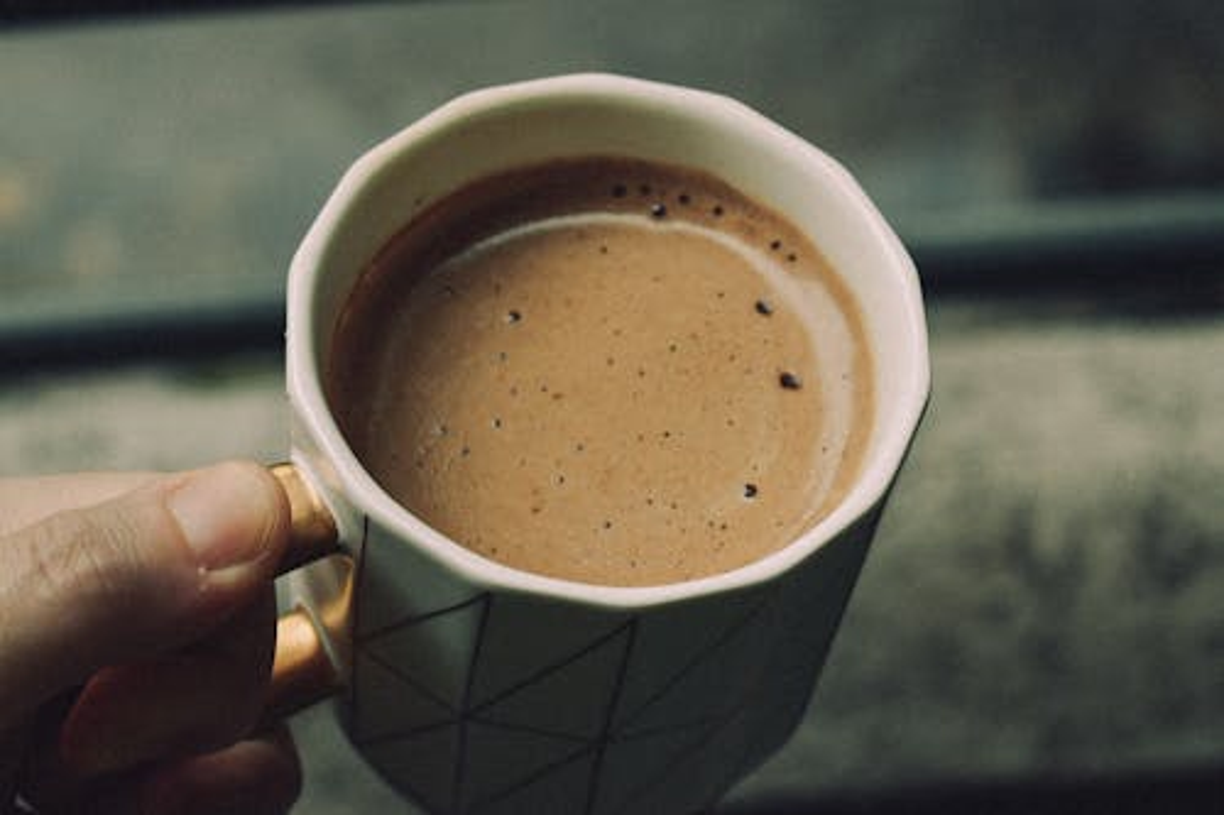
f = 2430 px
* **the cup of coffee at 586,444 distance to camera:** 335 mm
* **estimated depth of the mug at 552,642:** 295 mm
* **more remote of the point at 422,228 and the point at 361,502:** the point at 422,228
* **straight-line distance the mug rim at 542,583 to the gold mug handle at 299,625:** 59 mm
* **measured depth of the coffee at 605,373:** 343 mm
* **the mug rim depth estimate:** 288 mm
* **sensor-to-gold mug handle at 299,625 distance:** 335 mm
